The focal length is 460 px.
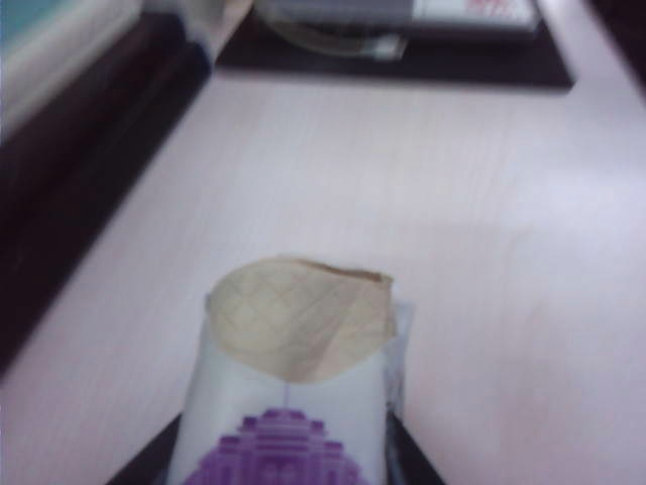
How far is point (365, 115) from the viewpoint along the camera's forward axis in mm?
306

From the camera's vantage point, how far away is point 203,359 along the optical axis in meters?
0.094

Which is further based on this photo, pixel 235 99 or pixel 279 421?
pixel 235 99

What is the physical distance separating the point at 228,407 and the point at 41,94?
0.220 metres

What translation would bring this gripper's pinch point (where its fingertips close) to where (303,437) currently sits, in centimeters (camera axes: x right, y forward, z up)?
(0.4, -1.1, 0.3)

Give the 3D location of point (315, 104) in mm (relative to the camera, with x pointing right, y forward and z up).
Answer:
(-11, 316, 96)

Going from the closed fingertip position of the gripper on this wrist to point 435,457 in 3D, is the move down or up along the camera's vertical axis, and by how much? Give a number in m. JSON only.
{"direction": "down", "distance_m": 0.036}

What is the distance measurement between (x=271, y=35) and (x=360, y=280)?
326mm

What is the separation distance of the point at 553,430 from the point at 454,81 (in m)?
0.251

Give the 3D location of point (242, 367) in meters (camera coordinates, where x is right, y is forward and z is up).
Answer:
(-0.018, 0.090, -0.024)

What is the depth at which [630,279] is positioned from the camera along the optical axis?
211 mm

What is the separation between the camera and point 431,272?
21.5 cm

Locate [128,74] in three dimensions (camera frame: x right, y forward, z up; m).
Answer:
(-0.119, 0.271, 0.100)

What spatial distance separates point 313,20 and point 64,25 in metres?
0.181

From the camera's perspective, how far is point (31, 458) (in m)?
0.161

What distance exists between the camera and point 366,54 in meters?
0.356

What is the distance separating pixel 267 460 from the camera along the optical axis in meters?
0.081

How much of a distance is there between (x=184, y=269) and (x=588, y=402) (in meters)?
0.179

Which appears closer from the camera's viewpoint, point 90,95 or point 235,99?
point 90,95

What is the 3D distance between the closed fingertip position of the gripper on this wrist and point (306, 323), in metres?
0.021

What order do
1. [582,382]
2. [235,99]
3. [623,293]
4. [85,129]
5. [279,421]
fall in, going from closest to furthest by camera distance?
[279,421] < [582,382] < [623,293] < [85,129] < [235,99]

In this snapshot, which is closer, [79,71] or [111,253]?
[111,253]

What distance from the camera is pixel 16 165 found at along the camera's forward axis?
200mm

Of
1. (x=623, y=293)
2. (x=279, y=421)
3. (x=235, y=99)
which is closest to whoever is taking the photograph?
(x=279, y=421)

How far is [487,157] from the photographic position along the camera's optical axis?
0.274m

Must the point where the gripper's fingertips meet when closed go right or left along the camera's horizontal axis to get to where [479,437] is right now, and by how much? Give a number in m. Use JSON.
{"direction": "right", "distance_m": 0.062}
